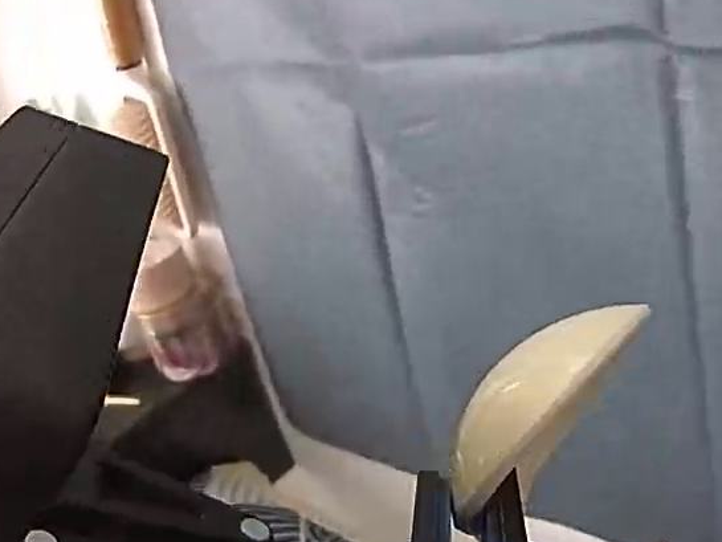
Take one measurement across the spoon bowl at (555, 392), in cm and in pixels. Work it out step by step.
Real size ≈ 1.7 cm
Edge pixels: (490, 369), (574, 425)
Size in pixels = √((574 − 490)² + (425 − 369)²) = 101 px
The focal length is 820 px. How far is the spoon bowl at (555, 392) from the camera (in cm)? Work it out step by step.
Distance from the camera = focal length × real size ÷ size in pixels = 820 × 1.7 ÷ 101 = 13.8 cm
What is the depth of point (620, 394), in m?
0.419
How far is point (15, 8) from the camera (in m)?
0.657
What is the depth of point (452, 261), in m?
0.452
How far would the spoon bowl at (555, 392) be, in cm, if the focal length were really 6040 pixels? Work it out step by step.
Distance from the camera = focal length × real size ÷ size in pixels = 6040 × 1.7 ÷ 101 = 101.7 cm
